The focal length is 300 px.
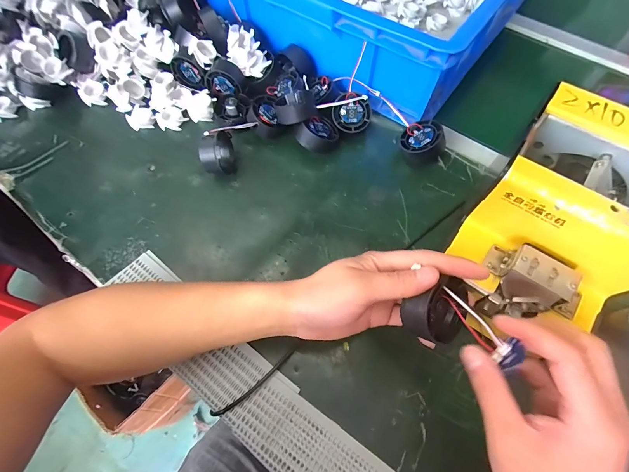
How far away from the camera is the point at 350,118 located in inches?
16.03

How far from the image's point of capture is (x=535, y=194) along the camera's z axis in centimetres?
21.6

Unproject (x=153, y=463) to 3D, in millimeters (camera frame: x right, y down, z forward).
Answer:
(-479, 676, 895)

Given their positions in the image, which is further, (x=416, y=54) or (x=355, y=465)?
(x=416, y=54)

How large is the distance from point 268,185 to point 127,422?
2.144 feet

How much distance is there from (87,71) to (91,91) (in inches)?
1.31

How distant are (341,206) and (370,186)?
0.164 ft

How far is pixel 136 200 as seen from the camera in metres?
0.361

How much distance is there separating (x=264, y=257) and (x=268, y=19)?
1.231 feet

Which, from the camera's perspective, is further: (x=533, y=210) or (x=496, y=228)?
(x=496, y=228)

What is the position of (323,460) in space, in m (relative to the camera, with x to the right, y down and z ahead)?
(0.008, 0.193, 0.259)

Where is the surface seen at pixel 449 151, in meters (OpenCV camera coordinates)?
(0.180, -0.113, 0.403)

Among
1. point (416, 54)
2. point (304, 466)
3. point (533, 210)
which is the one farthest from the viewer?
point (416, 54)

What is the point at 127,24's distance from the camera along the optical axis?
431 millimetres

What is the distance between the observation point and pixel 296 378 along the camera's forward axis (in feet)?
0.938

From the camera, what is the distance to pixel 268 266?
0.331 metres

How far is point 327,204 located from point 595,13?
97.7 centimetres

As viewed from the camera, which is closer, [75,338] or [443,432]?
[75,338]

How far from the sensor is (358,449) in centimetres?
26.3

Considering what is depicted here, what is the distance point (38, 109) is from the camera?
1.435 feet

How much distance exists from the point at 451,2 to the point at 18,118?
74.1 centimetres

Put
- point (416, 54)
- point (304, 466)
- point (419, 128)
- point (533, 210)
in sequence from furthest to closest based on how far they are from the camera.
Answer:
point (419, 128) > point (416, 54) > point (304, 466) > point (533, 210)

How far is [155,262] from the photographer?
346 mm
